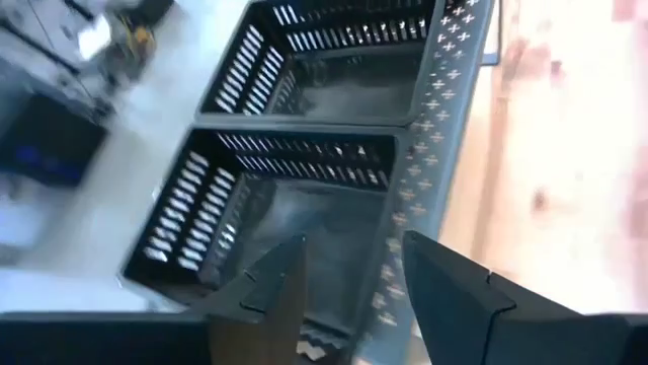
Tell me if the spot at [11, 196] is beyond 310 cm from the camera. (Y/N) N
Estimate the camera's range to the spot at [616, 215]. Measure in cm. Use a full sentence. The spot at [616, 215] lies at roughly 26.1 cm from the camera.
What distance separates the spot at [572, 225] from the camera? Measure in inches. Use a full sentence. Relative to the camera, the spot at [572, 225] sits at a depth of 10.4 in.
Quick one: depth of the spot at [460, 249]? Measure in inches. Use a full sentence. The spot at [460, 249] sits 11.4 in from the camera.
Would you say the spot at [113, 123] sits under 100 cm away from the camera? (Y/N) N
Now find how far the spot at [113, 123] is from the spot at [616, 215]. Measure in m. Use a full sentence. The 3D distance between the spot at [616, 215] and the spot at [113, 123] comes to 2.680 m.
